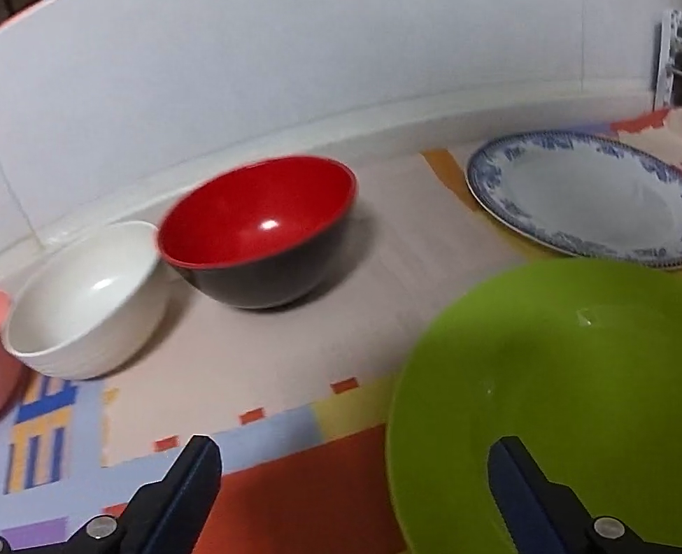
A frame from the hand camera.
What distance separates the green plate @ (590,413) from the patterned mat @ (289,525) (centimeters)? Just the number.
14.4
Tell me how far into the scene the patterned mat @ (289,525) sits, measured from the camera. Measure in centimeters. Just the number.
15.5
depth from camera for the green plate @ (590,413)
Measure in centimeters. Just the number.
16.6
